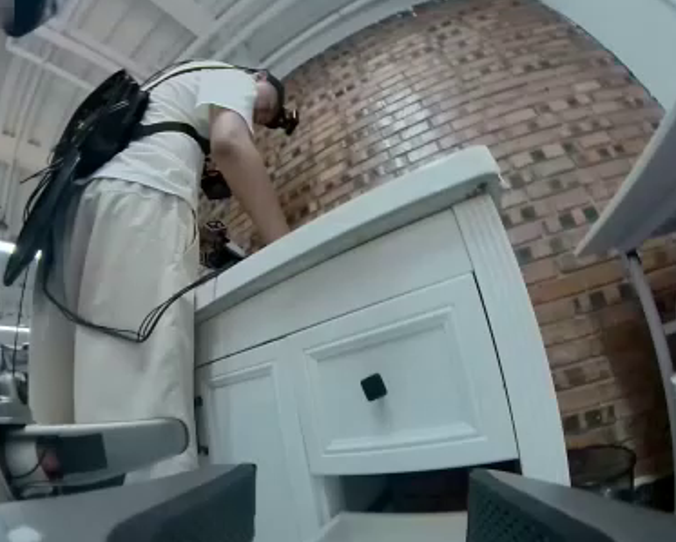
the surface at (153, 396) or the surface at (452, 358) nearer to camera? The surface at (452, 358)
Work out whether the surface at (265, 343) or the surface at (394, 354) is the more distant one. The surface at (265, 343)
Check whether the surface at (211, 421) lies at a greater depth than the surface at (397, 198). Yes
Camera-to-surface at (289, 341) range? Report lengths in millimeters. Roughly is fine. Approx. 420 mm
